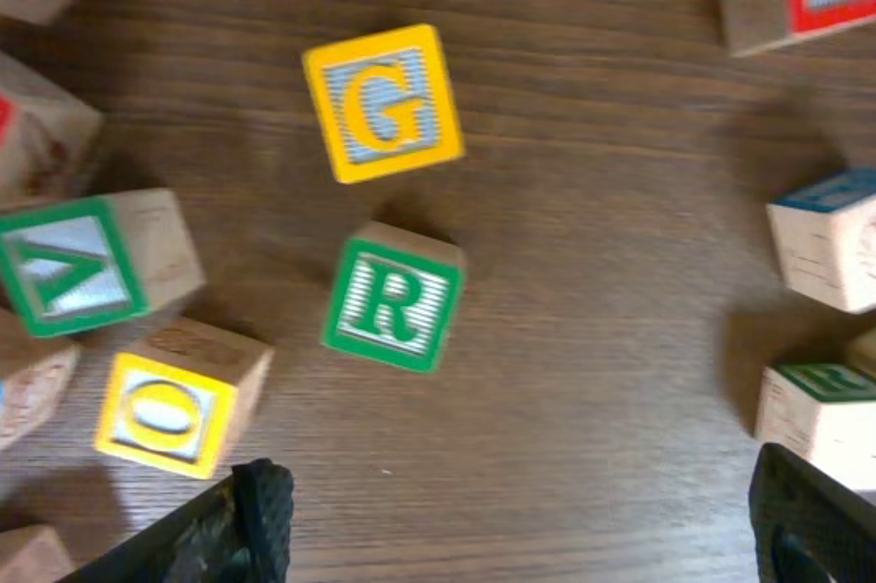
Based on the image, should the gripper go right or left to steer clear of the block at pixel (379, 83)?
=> right
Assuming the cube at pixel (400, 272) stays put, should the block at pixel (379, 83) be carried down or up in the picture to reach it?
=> down
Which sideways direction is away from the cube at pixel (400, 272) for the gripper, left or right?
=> right
